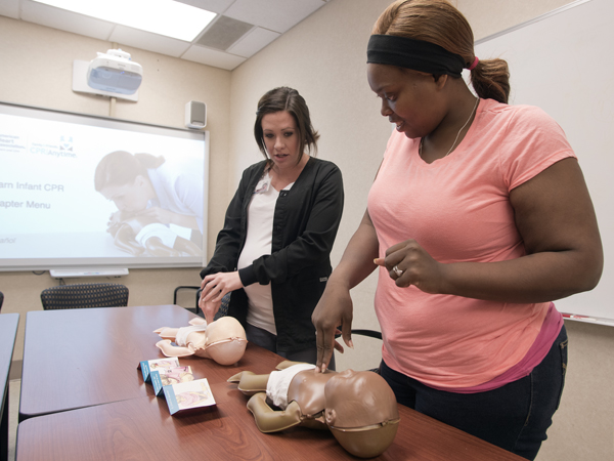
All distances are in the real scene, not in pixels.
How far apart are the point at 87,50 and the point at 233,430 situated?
4199 millimetres

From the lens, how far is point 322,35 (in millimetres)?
3291

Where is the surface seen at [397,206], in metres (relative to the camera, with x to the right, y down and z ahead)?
(0.18, -0.05, 0.85)

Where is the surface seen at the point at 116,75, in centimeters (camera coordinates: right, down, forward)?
(-159, -129, 351)

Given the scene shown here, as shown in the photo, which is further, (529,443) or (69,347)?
(69,347)

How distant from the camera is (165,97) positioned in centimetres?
431

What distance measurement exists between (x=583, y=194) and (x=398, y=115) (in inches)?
14.0

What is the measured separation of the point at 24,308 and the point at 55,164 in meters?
1.28

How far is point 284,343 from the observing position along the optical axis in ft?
4.75

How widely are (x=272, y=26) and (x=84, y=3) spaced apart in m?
1.51

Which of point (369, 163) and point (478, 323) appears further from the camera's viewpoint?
point (369, 163)

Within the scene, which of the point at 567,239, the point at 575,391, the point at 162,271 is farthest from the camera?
the point at 162,271

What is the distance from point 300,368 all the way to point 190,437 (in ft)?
0.81

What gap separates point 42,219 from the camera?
145 inches

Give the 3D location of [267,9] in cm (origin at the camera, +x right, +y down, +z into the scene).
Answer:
(-31, -176, 336)

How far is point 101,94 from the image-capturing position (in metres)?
3.96

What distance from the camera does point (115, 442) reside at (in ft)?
2.37

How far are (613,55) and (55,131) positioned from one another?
4.01 metres

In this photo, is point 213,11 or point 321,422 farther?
point 213,11

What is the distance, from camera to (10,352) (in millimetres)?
1381

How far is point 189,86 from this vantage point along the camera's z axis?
4473mm

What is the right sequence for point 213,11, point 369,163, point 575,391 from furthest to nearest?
point 213,11 → point 369,163 → point 575,391

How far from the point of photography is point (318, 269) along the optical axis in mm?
1544
